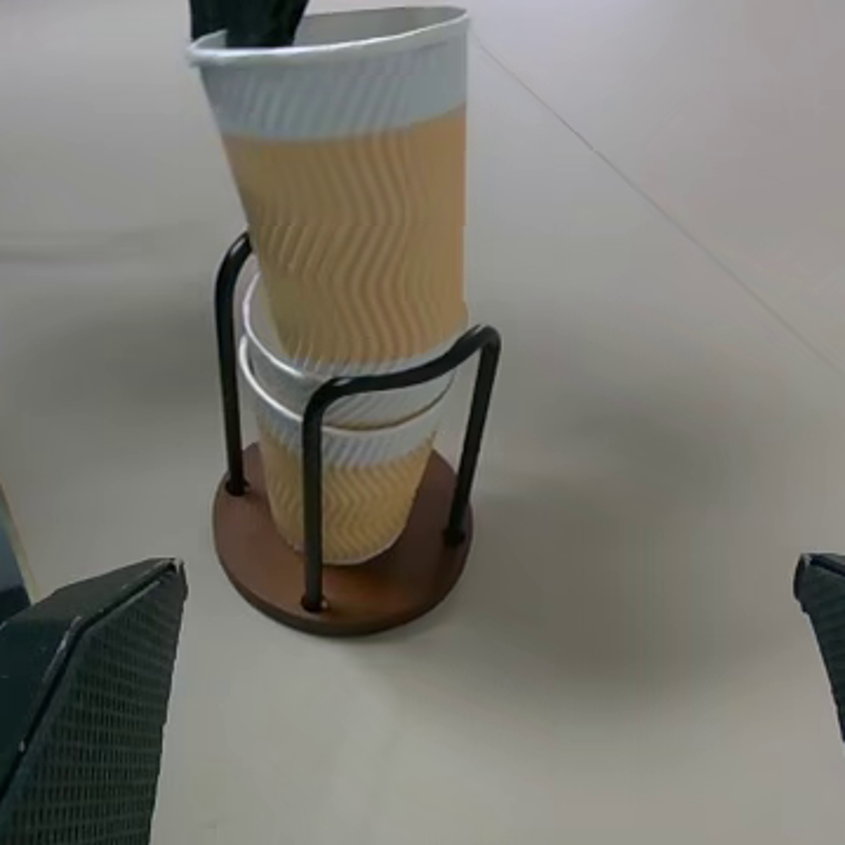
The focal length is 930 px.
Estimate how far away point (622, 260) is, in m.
0.499
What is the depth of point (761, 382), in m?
0.450
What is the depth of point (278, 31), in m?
0.248
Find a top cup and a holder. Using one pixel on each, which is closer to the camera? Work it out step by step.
Top cup: at (344, 123), depth ≈ 21.8 cm
Holder: at (370, 596), depth ≈ 33.9 cm
Comparison: 21.8 < 33.9
Closer: top cup
